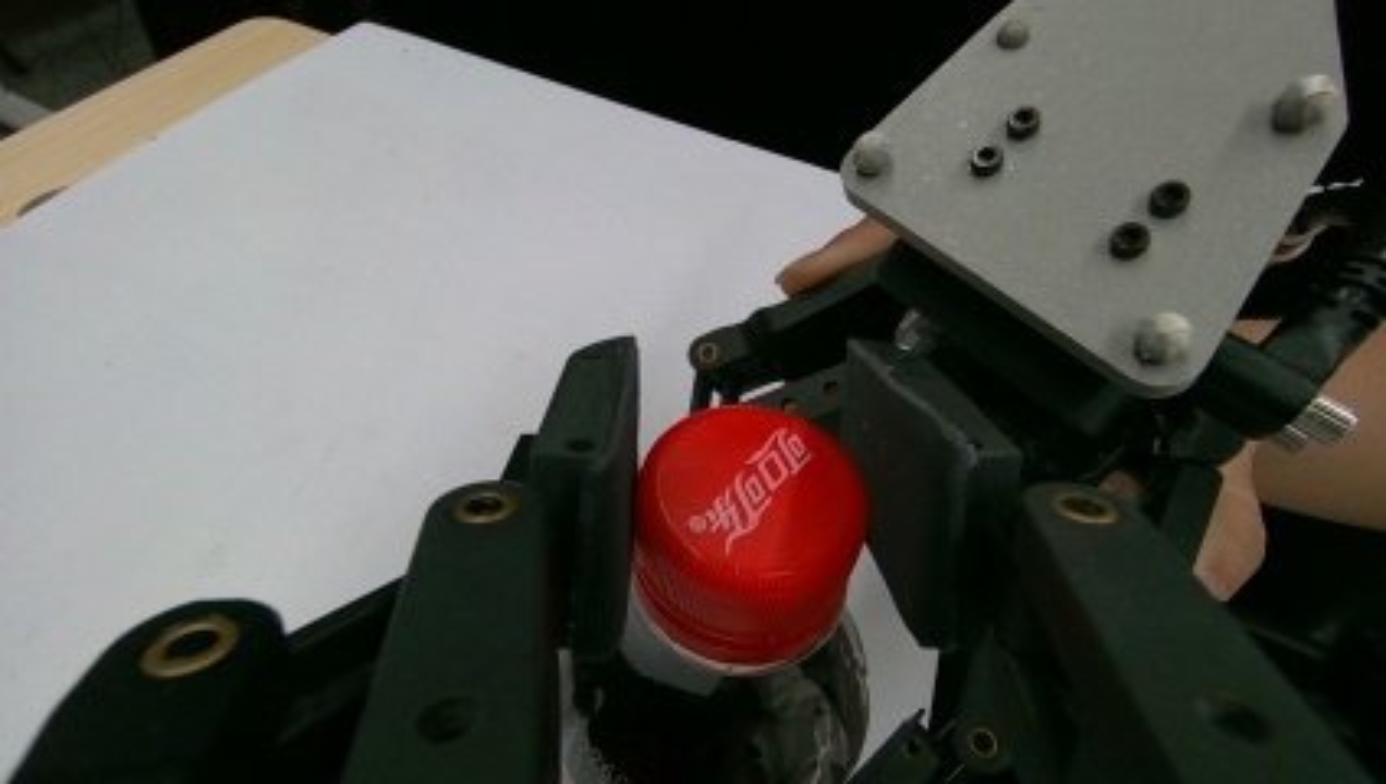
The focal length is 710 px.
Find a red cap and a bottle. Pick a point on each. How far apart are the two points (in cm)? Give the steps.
Red cap: pixel (746, 491), depth ~ 9.3 cm
Bottle: pixel (773, 537), depth ~ 8.9 cm
Offset across the image ~ 0.6 cm
Depth offset = 9.3 - 8.9 = 0.4 cm
Distance = sqrt(offset across the image**2 + depth offset**2) = sqrt(0.6**2 + 0.4**2) = 0.7 cm
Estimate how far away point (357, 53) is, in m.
0.494
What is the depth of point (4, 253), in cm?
34.3
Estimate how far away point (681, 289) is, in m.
0.400
